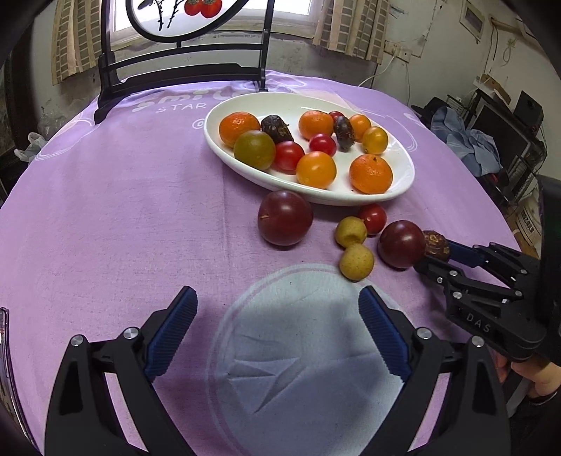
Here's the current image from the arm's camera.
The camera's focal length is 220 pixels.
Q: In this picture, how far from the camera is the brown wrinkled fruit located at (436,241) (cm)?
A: 16.2
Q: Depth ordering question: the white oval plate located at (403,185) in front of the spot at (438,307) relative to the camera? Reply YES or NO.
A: NO
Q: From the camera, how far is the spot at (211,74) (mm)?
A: 339
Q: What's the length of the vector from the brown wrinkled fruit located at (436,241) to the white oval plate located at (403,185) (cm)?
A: 6.4
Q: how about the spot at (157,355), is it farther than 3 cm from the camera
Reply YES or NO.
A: YES
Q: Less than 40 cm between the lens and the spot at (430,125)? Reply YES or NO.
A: NO
